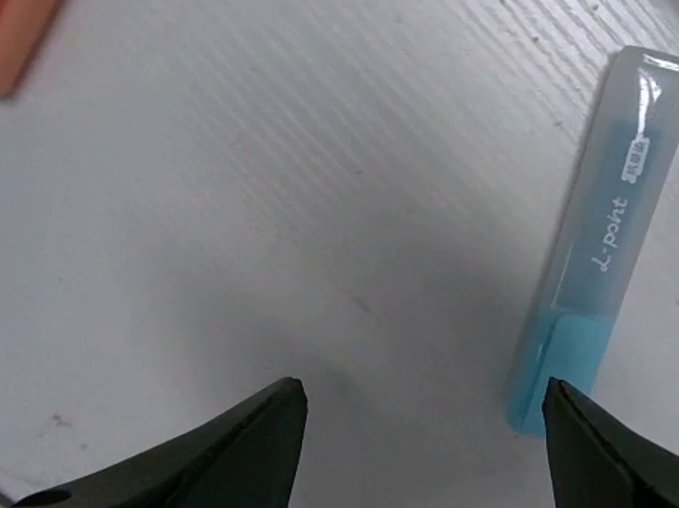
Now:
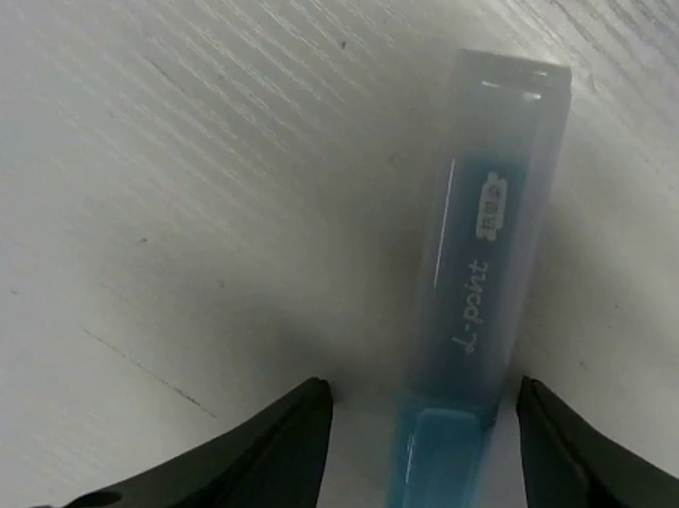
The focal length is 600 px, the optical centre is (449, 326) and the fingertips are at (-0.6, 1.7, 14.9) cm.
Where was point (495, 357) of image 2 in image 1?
[621, 278]
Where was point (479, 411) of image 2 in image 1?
[604, 318]
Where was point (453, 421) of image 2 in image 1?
[584, 325]
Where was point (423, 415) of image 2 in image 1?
[558, 320]
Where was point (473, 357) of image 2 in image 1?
[606, 275]
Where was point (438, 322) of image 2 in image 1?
[582, 246]
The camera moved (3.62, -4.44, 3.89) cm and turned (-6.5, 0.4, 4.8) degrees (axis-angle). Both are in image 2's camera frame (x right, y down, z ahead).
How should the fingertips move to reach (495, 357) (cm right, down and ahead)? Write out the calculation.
Same point in image 1: (621, 278)
Lens distortion: small
Without the rotation = (621, 278) rotated by (6.5, -0.4, -4.8) degrees = (612, 194)
Shift in y = 194 - 357 = -163 px
Pixels from centre = 194 - 326 = -132 px
Depth = (focal length · move down - pixels from centre · move ahead) / shift = (600 · (-4.44) - (-132) · 3.89) / (-163) = (-2664 - (-513.48)) / (-163) = -2150.52 / (-163) = 13.2 cm
Right of the camera = (x - centre x) · depth / focal length = (495 - 449) · 13.2 / 600 = 1.0 cm
Down from the camera = (y - centre y) · depth / focal length = (357 - 326) · 13.2 / 600 = 0.7 cm
Offset = (right, down, depth) - fingertips = (1.0, 0.7, 13.2) - (-0.6, 1.7, 14.9) = (1.6, -1.0, -1.7) cm
If I closed now, would that point be between the fingertips? no
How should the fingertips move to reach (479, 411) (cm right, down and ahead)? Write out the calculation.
Same point in image 1: (604, 318)
Lens distortion: small
Without the rotation = (604, 318) rotated by (6.5, -0.4, -4.8) degrees = (597, 237)
Shift in y = 237 - 411 = -174 px
Pixels from centre = 237 - 326 = -89 px
Depth = (focal length · move down - pixels from centre · move ahead) / shift = (600 · (-4.44) - (-89) · 3.89) / (-174) = (-2664 - (-346.21)) / (-174) = -2317.79 / (-174) = 13.3 cm
Right of the camera = (x - centre x) · depth / focal length = (479 - 449) · 13.3 / 600 = 0.7 cm
Down from the camera = (y - centre y) · depth / focal length = (411 - 326) · 13.3 / 600 = 1.9 cm
Offset = (right, down, depth) - fingertips = (0.7, 1.9, 13.3) - (-0.6, 1.7, 14.9) = (1.3, 0.2, -1.6) cm
If I closed now, would that point be between the fingertips? maybe
